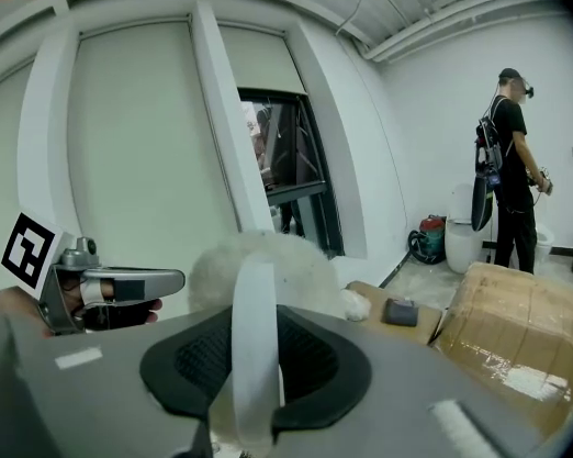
Prompt: Which is closest to the camera between the point at [345, 333] and the point at [217, 141]?
Response: The point at [345, 333].

Prompt: distance from camera to the point at [363, 105] in meters?
Response: Roughly 1.28 meters.

Prompt: Which one's nearer, the point at [244, 126] or the point at [406, 231]?
Response: The point at [244, 126].

Prompt: Depth estimate for the point at [394, 116], please. Give it in meters.
Response: Roughly 1.68 meters.

Prompt: Guess how far the point at [311, 148] is from the lens. Give it in meters.
Response: Roughly 1.33 meters.

